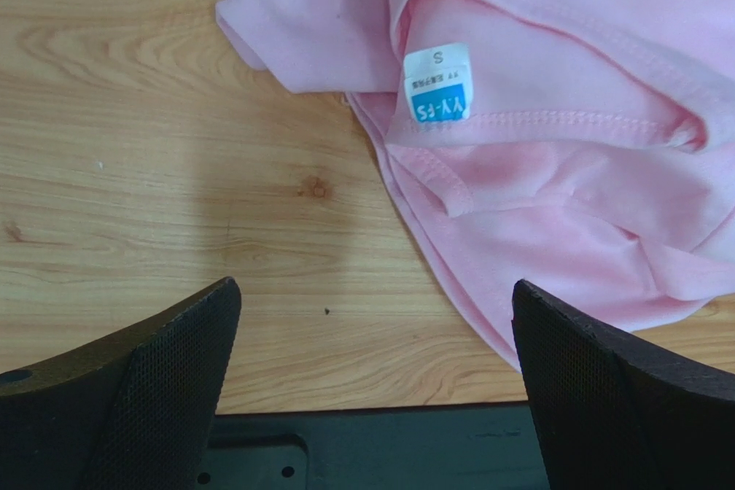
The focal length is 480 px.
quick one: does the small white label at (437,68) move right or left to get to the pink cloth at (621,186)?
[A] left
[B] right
B
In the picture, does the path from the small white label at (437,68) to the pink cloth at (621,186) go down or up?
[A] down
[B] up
A
